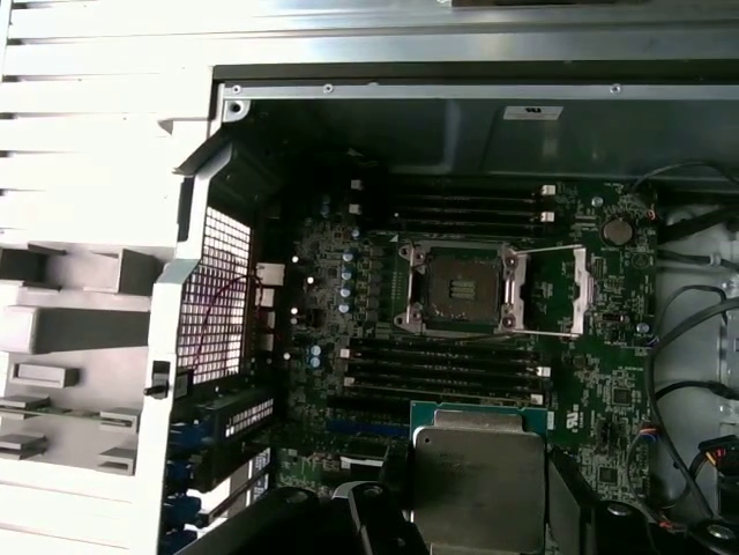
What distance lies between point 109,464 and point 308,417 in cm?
17.7

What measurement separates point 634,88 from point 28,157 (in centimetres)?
51.1

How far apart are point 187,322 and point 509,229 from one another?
9.36 inches

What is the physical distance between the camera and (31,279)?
0.41m

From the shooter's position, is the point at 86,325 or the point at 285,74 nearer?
the point at 285,74

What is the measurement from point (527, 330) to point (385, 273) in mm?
116

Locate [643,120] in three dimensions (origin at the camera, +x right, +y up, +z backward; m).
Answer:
(0.152, 0.091, -0.250)

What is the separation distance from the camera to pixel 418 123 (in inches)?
10.93

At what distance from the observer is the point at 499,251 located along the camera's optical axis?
35.0 cm

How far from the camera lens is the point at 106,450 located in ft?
1.27

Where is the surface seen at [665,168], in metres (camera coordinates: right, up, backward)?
(0.203, 0.080, -0.308)

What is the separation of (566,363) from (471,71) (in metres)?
0.22

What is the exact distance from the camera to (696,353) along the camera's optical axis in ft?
1.09

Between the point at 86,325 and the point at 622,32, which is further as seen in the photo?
the point at 622,32

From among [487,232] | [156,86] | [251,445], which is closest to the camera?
[251,445]

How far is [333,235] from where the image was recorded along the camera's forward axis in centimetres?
37.2

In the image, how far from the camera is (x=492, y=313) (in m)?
0.34

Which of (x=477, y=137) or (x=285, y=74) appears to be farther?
(x=477, y=137)

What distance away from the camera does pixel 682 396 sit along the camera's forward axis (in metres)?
0.33

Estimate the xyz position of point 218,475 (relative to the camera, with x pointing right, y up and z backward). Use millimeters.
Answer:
(-89, -113, -272)

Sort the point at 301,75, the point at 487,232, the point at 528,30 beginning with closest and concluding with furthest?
the point at 301,75, the point at 487,232, the point at 528,30

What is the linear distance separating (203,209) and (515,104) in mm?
177

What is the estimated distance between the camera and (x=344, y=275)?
0.36 metres
